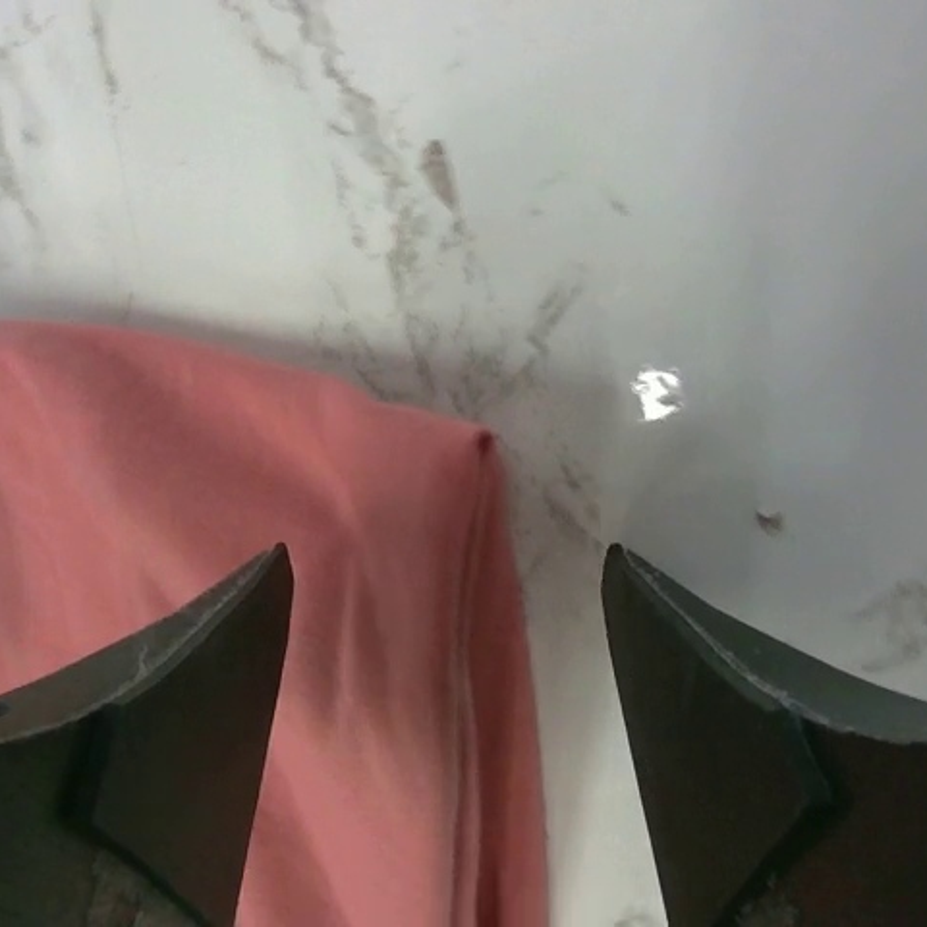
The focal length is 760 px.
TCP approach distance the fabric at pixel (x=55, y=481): 6.1 cm
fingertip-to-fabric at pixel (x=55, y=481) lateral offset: left by 11.7 cm
